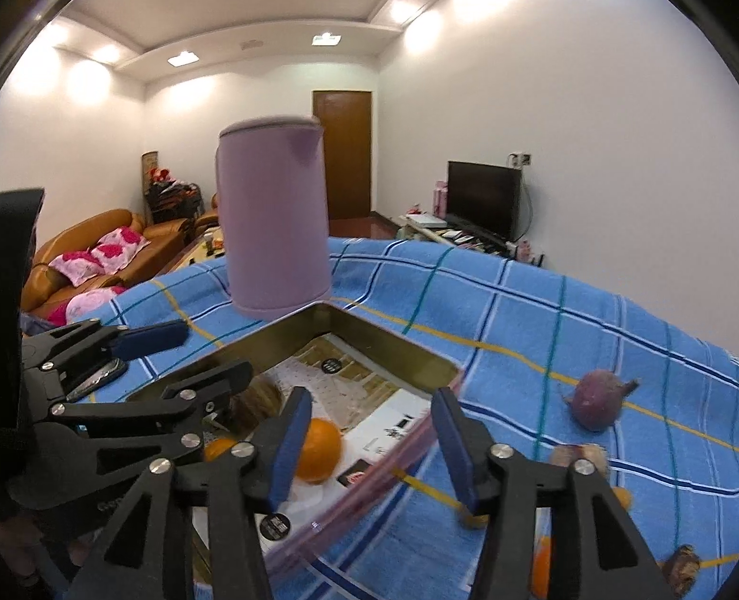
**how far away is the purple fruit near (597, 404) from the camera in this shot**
I'd estimate 0.16 meters.

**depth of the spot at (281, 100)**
Roughly 3.34 meters.

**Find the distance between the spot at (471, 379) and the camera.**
The spot at (471, 379) sits about 0.23 meters away.

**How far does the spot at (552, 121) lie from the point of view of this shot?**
Close to 1.15 meters.

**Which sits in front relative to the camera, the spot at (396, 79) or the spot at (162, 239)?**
The spot at (162, 239) is in front.

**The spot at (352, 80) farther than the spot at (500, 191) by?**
The spot at (352, 80) sits 1.89 meters further back.

